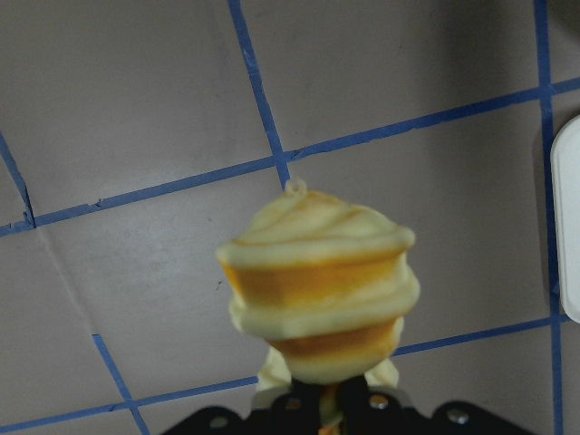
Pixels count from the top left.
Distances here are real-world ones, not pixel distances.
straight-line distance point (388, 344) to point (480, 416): 2.8 centimetres
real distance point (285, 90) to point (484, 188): 20.5 centimetres
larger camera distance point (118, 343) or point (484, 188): Point (118, 343)
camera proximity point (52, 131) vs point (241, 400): Point (52, 131)
